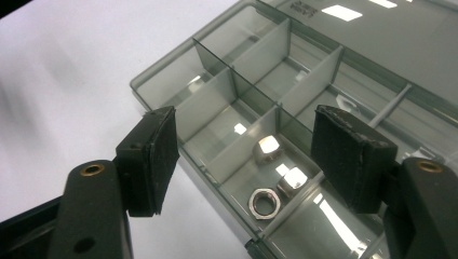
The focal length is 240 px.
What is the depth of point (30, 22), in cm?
34.1
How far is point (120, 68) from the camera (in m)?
0.26
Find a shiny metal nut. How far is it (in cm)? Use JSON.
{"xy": [268, 193], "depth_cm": 16.1}
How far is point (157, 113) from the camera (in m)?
0.10
